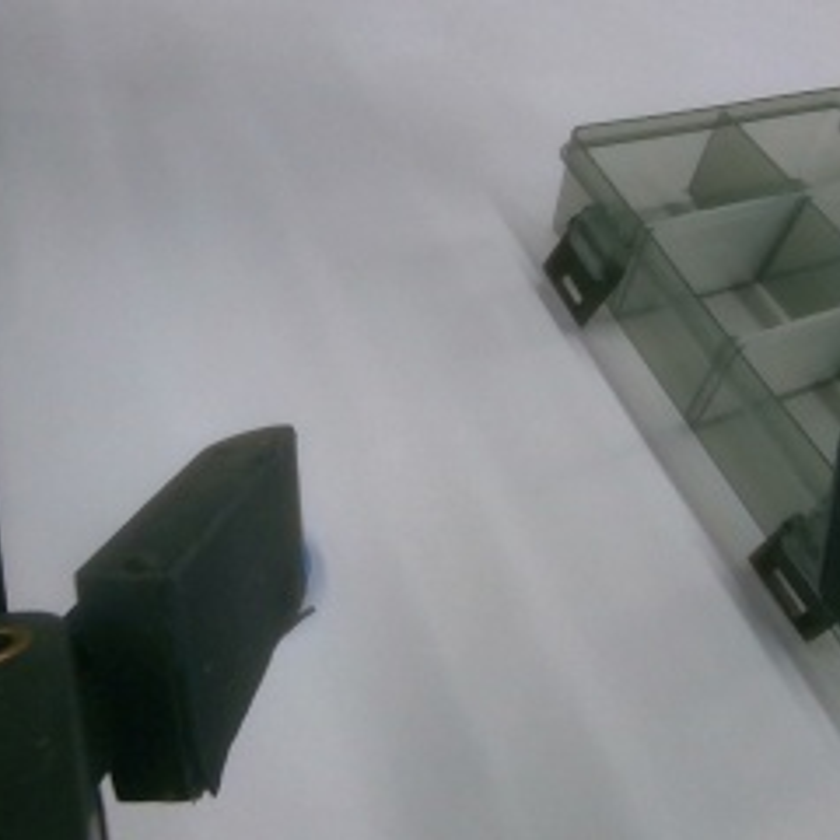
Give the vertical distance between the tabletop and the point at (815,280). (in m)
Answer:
0.02 m.
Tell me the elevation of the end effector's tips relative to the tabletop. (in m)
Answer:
0.09 m.
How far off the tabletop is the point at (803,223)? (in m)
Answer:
0.03 m.
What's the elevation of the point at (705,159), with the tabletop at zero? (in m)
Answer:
0.02 m.
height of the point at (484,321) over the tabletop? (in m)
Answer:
0.00 m.
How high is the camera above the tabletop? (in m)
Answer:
0.18 m.
